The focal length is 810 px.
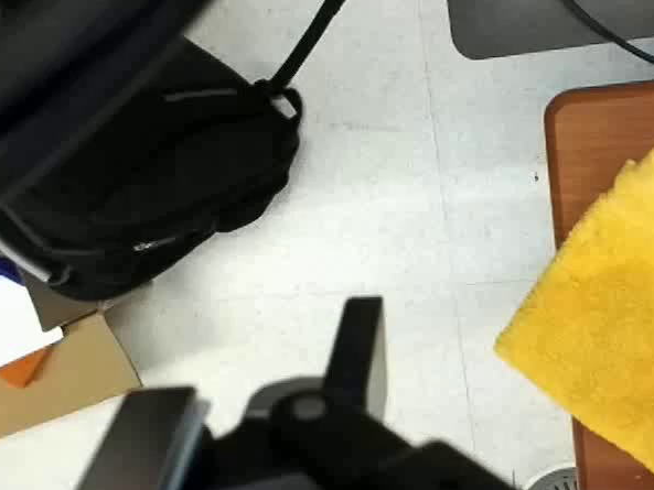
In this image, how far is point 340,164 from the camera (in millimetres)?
1433

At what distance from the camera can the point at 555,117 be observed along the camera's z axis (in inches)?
19.04

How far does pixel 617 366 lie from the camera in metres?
0.478

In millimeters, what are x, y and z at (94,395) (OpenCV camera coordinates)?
(-395, 263, 1507)

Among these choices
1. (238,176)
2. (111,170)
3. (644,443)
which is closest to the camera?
(644,443)

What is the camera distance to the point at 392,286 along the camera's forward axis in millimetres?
1453

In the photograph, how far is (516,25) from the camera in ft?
1.722

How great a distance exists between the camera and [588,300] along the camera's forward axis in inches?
18.99

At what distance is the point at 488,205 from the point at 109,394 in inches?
28.94

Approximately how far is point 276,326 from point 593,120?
1.135m

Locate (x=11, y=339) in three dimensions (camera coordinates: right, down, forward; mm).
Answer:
(-477, 146, 1359)

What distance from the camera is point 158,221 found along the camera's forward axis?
1.188 metres

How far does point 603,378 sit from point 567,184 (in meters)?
0.123

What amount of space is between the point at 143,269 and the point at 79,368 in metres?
0.331

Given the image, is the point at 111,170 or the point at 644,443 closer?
the point at 644,443

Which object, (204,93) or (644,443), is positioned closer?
(644,443)

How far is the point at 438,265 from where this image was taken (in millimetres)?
1410

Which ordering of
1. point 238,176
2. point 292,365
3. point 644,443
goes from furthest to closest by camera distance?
point 292,365
point 238,176
point 644,443

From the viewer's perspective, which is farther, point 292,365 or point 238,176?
point 292,365

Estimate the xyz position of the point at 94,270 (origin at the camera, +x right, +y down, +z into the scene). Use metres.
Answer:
(-0.308, 0.034, 1.168)

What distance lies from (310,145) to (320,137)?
25 millimetres

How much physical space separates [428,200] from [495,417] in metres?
0.414

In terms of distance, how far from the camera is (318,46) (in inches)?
54.62
